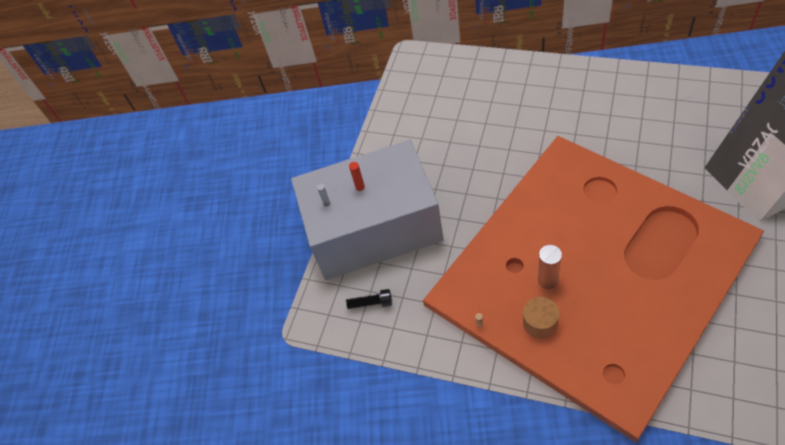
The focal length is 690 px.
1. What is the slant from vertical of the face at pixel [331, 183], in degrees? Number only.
90
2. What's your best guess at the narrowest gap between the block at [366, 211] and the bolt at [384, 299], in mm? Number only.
24
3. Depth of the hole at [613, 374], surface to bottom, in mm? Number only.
4
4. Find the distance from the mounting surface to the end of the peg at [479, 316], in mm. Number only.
12
